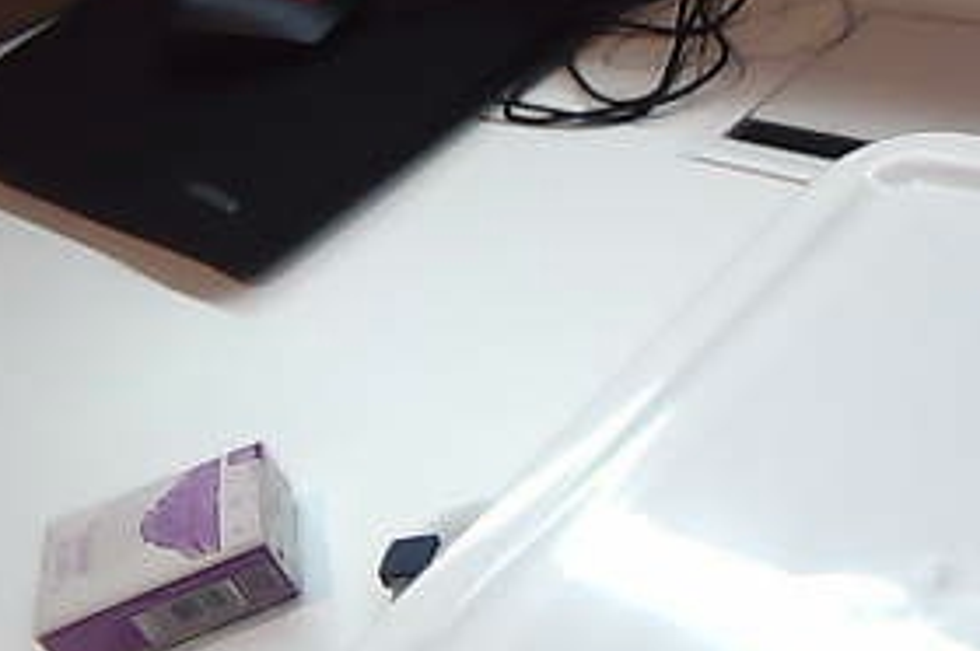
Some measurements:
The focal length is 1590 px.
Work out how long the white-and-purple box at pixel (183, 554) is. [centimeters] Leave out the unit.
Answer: 8.1
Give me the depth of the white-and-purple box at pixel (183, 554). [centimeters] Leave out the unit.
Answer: 46.8
